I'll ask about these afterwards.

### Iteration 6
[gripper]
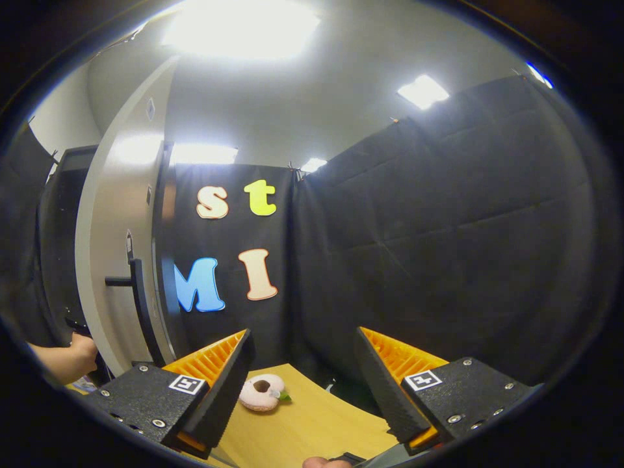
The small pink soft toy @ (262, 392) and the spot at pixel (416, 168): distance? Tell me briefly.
Roughly 1019 millimeters in a straight line.
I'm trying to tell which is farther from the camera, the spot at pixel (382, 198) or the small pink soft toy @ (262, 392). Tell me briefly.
The spot at pixel (382, 198), by depth.

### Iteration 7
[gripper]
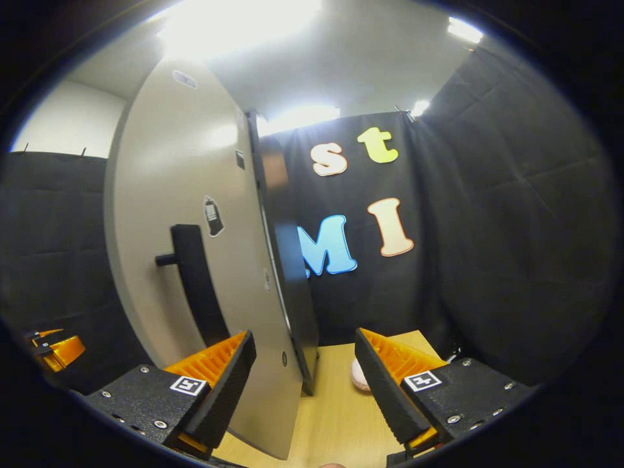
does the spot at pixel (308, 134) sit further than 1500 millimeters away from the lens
no
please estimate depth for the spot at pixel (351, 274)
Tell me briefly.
The depth is 914 millimeters.

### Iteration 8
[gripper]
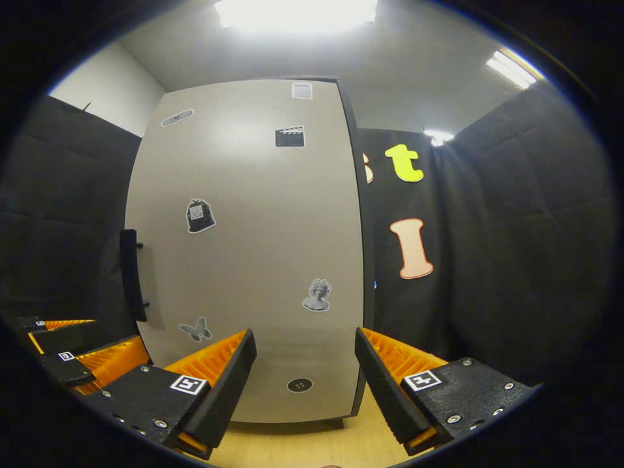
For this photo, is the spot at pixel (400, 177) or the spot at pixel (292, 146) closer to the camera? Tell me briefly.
Should be the spot at pixel (292, 146).
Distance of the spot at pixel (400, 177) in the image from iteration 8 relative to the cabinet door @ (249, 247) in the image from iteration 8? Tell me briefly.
964 millimeters or so.
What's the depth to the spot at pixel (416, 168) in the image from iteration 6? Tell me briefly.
I'd estimate 679 millimeters.
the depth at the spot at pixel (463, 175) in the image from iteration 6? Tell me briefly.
Roughly 530 millimeters.
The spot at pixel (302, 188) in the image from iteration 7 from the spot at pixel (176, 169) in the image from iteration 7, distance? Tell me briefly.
Roughly 889 millimeters in a straight line.
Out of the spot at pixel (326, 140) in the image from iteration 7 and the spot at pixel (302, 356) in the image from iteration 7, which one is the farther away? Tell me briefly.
the spot at pixel (326, 140) in the image from iteration 7
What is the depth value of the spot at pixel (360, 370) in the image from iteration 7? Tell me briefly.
That's 456 millimeters.
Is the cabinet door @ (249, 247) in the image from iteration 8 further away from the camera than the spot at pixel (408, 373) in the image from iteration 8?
yes
